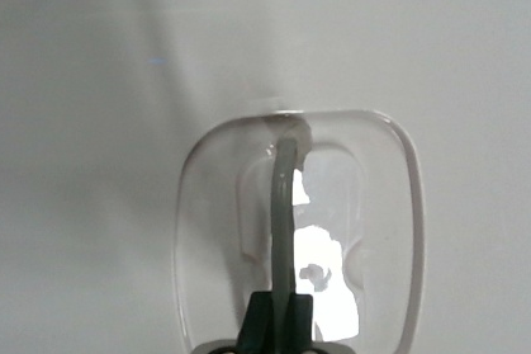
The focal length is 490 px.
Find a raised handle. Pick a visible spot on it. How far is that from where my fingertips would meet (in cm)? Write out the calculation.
Where the fingertips would meet: pixel (282, 343), depth ≈ 16.4 cm
Raised handle: pixel (280, 190), depth ≈ 16.8 cm
Forward = object depth − fingertip depth = 16.8 − 16.4 = 0.4 cm
Right of the fingertips ≈ -0.1 cm
Down from the fingertips ≈ -5.1 cm
Distance = √(forward² + right² + down²) = √(0.4² + (-0.1)² + (-5.1)²) = 5.1 cm
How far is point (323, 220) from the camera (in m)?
0.214
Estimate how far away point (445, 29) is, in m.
0.207
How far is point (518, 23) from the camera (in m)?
0.211
